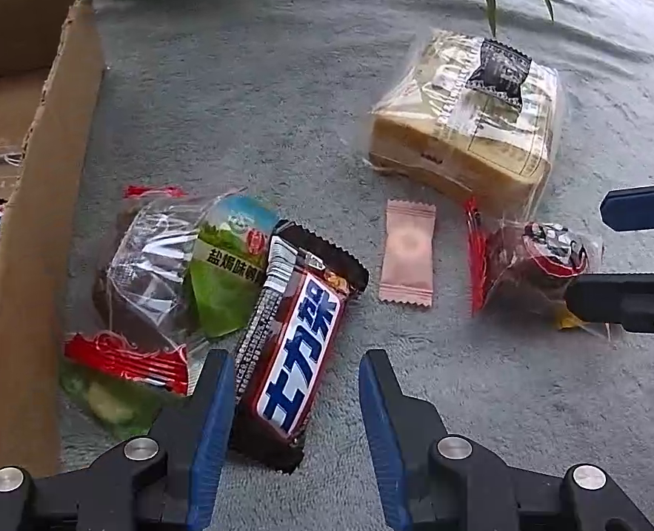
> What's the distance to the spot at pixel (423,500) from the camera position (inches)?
Approx. 2.8 inches.
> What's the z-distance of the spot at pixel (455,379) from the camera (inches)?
Approx. 6.5 inches.
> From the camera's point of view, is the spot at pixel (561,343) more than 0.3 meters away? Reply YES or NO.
NO.
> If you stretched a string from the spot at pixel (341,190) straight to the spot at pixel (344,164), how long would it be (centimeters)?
Approx. 1.6 centimeters.
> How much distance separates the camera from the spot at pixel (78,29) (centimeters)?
Approx. 15.8 centimeters.
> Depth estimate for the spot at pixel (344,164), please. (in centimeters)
Approx. 20.9 centimeters.
